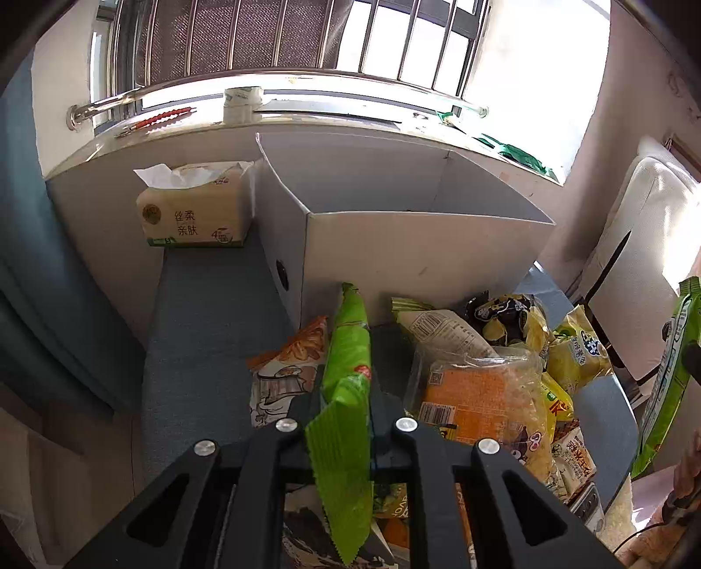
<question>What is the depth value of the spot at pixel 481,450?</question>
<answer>Around 6.3 cm</answer>
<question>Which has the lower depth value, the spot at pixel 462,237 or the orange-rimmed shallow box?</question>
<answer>I can't answer that: there isn't an orange-rimmed shallow box in the photo.</answer>
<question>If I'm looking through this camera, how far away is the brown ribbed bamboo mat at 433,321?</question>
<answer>No brown ribbed bamboo mat in view, so I can't say.</answer>
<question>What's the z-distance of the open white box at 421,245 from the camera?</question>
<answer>Around 18.5 cm</answer>
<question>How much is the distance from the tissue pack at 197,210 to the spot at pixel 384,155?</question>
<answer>Around 24.6 cm</answer>
